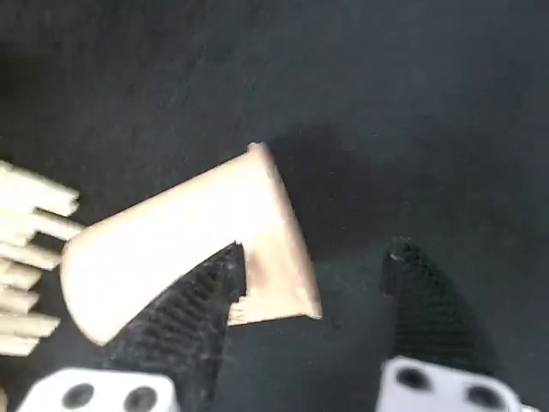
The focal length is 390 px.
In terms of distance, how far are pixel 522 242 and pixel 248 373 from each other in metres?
0.17

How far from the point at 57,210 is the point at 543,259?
25.9 centimetres

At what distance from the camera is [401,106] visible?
19.4 cm

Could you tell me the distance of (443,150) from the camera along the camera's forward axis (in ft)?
0.66

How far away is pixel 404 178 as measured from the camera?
0.20 meters

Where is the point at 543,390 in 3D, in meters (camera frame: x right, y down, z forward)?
(0.173, 0.121, 0.244)

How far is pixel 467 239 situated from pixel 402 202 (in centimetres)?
4.4

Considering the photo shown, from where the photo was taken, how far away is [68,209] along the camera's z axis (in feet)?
0.61

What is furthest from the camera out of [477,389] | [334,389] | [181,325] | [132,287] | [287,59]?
[334,389]

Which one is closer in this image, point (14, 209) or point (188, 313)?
point (188, 313)

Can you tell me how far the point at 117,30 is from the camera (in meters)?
0.17

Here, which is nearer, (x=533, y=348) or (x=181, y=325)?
(x=181, y=325)

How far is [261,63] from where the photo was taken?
0.598 ft

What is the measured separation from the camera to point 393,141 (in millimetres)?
197

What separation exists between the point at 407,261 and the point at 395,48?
11.7 centimetres

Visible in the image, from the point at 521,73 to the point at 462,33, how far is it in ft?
0.12

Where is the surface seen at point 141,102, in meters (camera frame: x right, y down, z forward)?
(-0.059, -0.045, 0.180)

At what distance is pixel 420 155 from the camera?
7.87 inches

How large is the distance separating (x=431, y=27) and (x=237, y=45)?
9.4cm

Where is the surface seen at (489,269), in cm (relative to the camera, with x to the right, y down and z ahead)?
(12.3, 3.8, 21.9)

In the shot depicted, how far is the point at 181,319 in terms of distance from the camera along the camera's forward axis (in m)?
0.10

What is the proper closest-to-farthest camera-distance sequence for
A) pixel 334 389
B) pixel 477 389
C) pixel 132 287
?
pixel 477 389
pixel 132 287
pixel 334 389

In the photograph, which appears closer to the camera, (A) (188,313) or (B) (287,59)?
(A) (188,313)
